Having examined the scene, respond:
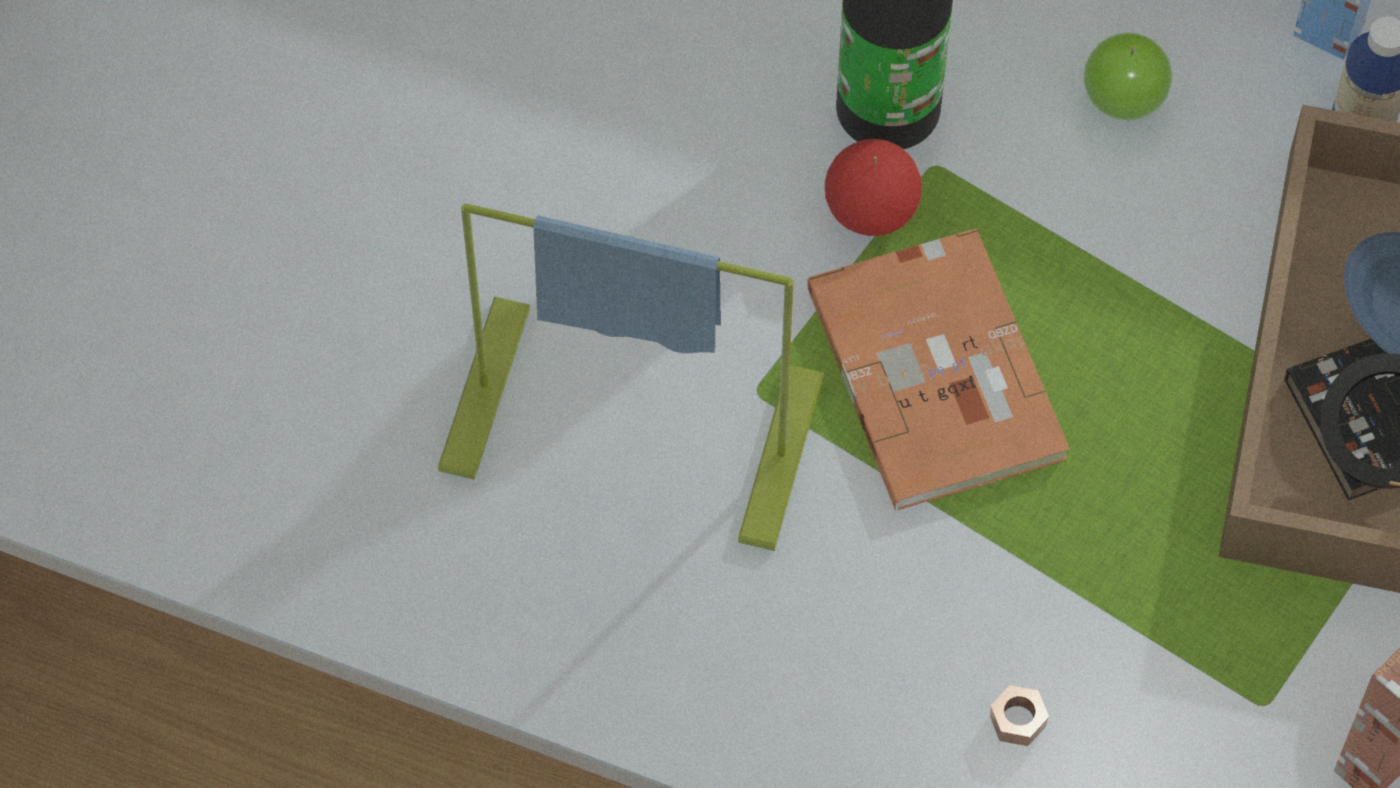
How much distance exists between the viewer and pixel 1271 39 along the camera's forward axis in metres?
3.174

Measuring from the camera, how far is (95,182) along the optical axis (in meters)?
3.107

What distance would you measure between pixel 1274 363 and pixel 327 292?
76.9 centimetres

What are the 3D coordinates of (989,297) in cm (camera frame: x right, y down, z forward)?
(23.4, -7.8, 303.6)

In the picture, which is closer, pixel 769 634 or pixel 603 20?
pixel 769 634

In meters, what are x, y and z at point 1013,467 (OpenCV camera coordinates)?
(0.248, 0.058, 2.973)

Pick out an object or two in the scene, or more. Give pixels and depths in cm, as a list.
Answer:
- book (937, 369): 300.5 cm
- nut (1024, 701): 288.0 cm

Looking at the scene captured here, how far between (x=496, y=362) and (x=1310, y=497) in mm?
656

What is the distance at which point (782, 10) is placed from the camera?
3.187 m

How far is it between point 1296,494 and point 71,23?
1098mm

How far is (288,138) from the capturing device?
3.127 m

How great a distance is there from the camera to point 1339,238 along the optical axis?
10.104 ft

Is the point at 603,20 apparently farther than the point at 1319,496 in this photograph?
Yes

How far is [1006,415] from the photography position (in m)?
2.986

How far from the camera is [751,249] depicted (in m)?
3.078

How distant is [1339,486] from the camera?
9.759ft

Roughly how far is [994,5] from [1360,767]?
2.472 ft
